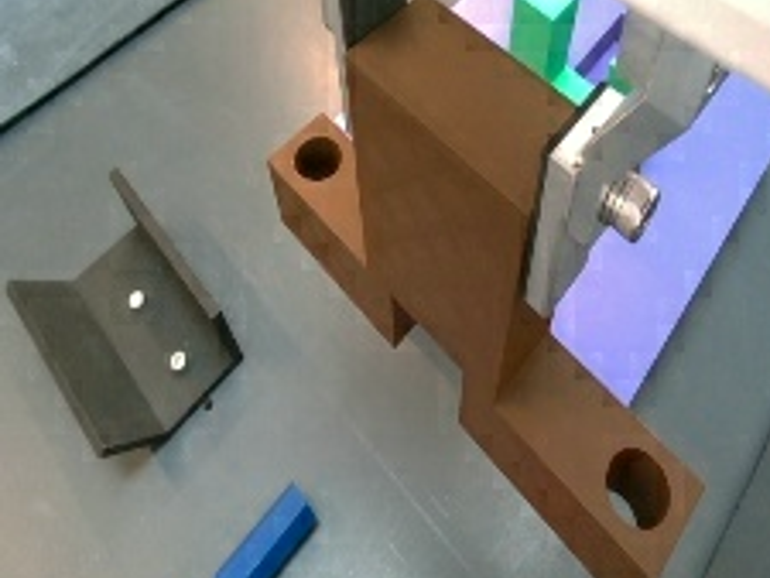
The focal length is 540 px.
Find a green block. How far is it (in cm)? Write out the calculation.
Position in the image: (545, 1)
Edges: (513, 15), (573, 27)
Size in pixels = √((573 - 513)² + (27 - 15)²) = 61 px
Physical size ≈ 3.8 cm
Distance = focal length · physical size / size in pixels = 540 · 3.8 / 61 = 33.6 cm
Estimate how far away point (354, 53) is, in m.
0.139
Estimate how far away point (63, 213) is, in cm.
39.5
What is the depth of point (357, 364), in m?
0.347
